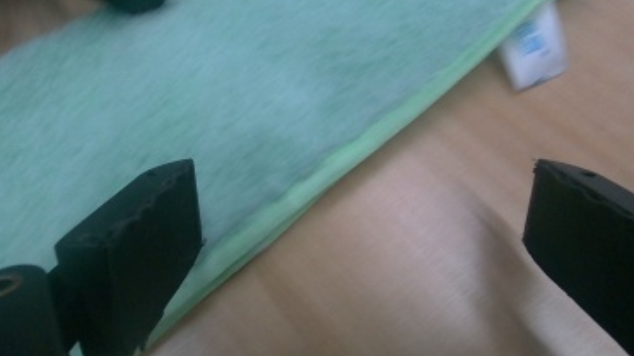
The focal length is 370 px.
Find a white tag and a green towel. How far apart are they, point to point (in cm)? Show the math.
White tag: pixel (534, 47), depth: about 12.9 cm
Green towel: pixel (303, 47), depth: about 14.0 cm
Difference in the image plane: about 8.1 cm
Depth difference = 14.0 - 12.9 = 1.1 cm
Straight-line distance = sqrt(difference in the image plane^2 + depth difference^2) = sqrt(8.1^2 + 1.1^2) = 8.2 cm
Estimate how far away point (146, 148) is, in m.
0.13
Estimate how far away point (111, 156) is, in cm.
13.0
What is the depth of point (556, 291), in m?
0.10
